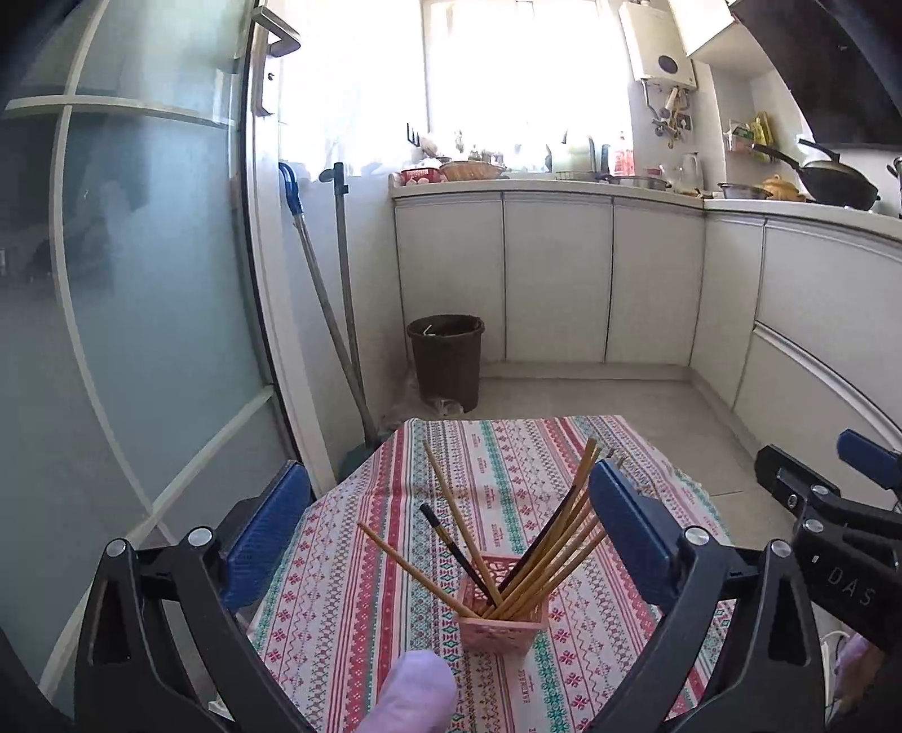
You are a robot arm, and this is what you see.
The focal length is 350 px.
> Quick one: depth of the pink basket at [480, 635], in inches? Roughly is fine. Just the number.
9
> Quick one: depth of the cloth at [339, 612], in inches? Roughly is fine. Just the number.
12
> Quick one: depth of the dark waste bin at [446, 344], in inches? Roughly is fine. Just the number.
42
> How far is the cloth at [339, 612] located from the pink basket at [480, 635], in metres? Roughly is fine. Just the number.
0.17
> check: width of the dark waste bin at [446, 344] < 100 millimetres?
No
